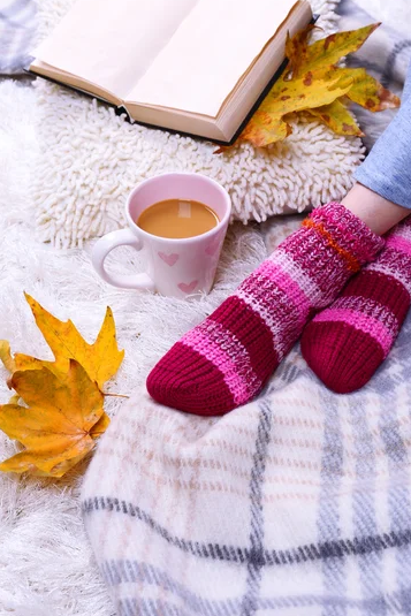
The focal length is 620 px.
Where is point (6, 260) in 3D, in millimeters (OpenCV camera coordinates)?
(-234, -55, 725)

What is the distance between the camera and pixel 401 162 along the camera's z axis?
0.62 m

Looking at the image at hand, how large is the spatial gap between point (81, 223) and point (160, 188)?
0.13 metres

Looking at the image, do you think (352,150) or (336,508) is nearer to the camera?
(336,508)

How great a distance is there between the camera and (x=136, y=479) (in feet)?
1.72

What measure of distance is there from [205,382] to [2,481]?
0.65ft

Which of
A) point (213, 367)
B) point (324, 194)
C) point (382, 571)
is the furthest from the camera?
point (324, 194)

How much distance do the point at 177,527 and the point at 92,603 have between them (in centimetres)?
9

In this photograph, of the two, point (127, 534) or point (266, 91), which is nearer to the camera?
point (127, 534)

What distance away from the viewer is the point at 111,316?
587mm

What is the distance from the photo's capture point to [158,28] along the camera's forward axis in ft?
2.58

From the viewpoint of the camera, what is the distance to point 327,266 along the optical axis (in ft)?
2.07

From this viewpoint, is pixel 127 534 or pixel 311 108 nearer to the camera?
pixel 127 534

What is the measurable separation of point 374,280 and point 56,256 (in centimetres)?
37

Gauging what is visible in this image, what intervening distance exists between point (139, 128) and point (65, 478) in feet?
1.39

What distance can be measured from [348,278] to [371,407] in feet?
0.48

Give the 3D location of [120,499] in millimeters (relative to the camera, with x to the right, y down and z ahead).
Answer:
(-71, 159, 512)

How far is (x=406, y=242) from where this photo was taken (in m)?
0.67

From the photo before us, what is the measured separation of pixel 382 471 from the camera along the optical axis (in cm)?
53

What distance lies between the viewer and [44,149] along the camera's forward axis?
77 cm

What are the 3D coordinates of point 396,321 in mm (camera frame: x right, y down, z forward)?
(195, 14, 630)

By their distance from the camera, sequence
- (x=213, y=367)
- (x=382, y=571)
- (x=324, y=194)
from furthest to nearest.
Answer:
1. (x=324, y=194)
2. (x=213, y=367)
3. (x=382, y=571)

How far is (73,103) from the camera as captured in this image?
78 cm
